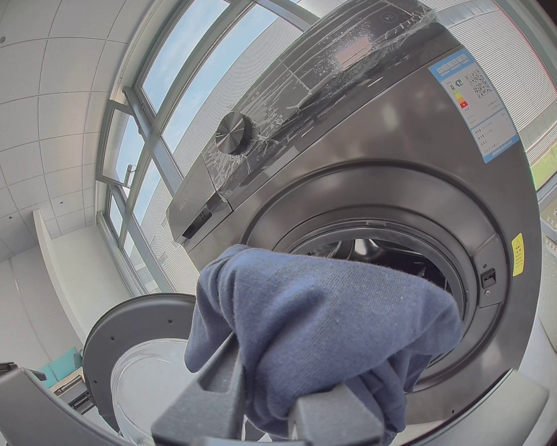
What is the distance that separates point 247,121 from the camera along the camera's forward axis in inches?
8.16

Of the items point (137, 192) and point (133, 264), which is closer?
point (137, 192)

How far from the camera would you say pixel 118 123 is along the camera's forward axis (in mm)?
1489

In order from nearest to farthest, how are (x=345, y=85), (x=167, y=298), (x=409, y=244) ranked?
1. (x=345, y=85)
2. (x=409, y=244)
3. (x=167, y=298)

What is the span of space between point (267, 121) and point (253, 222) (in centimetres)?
14.1

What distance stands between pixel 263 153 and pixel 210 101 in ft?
4.203

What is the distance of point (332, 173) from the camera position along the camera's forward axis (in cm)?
19.4

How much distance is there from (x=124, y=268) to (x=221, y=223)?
3751 mm

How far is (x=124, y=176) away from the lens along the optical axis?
1.913m

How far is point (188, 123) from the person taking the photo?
1.237 metres

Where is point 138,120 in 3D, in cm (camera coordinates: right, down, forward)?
(-135.9, -105.1, 129.8)

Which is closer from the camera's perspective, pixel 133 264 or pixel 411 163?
pixel 411 163

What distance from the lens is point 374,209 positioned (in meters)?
0.190

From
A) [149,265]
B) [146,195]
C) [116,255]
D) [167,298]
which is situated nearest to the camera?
[167,298]

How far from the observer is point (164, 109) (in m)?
1.253

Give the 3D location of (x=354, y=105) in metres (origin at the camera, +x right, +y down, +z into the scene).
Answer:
(0.079, -0.120, 0.157)

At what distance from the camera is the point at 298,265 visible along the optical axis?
0.228ft

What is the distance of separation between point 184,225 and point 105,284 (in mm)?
3607

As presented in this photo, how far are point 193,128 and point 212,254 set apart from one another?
1.331m

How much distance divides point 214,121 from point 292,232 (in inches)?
48.71

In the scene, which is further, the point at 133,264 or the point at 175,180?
the point at 133,264

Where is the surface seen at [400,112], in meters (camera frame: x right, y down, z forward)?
(0.121, -0.109, 0.140)

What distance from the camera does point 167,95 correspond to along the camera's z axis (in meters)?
1.192
